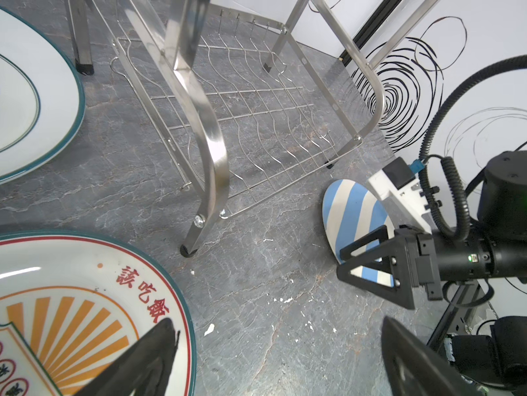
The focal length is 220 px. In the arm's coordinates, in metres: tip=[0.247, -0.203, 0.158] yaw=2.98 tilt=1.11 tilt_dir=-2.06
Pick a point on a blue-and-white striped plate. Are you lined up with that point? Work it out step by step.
Blue-and-white striped plate: at (355, 213)
Where the gripper would land if lowered straight down: (196, 337)
Offset right in the picture ≈ 0.268 m
Offset up in the picture ≈ 0.193 m
Picture right, in the arm's axes = (cos(yaw), sin(yaw)) = (cos(2.98), sin(2.98)) = (-0.987, 0.161)
Picture up, in the arm's axes = (-sin(yaw), cos(yaw)) = (-0.161, -0.987)
Move = offset right × picture right + offset up × picture up = 0.268 × (-0.987, 0.161) + 0.193 × (-0.161, -0.987) = (-0.296, -0.147) m
Goal = tip + move = (0.247, -0.203) + (-0.296, -0.147) = (-0.049, -0.350) m
Length of the move = √((-0.296)² + (-0.147)²) = 0.330 m
Lined up (within 0.02 m)? 0.330 ≥ 0.02, so no
